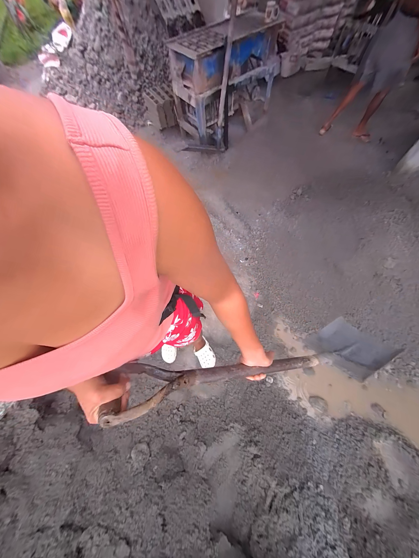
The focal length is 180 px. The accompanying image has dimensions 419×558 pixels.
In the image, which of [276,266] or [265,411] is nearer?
[265,411]

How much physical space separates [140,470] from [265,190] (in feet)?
8.18

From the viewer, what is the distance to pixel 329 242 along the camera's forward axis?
1256 millimetres

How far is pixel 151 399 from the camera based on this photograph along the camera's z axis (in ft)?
1.12

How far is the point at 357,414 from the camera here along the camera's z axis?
1.16 meters

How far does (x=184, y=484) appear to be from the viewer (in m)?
0.84

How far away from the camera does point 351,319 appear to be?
1.24 m

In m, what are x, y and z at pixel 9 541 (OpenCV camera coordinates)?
(-0.688, 0.905, 0.617)

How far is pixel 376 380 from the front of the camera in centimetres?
124.5

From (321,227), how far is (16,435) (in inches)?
81.52

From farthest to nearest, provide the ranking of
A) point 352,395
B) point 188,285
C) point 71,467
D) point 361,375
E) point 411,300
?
point 352,395
point 411,300
point 71,467
point 361,375
point 188,285

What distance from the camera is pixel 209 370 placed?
0.44 m

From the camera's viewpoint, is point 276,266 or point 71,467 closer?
point 71,467

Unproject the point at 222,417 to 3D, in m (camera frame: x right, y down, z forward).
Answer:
(0.078, 0.803, 1.038)

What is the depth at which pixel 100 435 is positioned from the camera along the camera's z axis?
93.2cm

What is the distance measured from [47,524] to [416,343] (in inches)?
81.91

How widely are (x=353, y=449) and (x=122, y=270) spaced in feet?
5.30

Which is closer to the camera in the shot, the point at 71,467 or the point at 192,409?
the point at 71,467

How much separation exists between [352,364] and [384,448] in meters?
1.01

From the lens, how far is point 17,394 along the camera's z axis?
212mm

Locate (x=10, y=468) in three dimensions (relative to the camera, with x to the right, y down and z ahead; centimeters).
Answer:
(-81.2, 77.4, 73.1)

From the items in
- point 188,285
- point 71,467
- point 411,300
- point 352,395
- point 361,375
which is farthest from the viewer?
point 352,395

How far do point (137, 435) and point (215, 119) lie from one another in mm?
2918
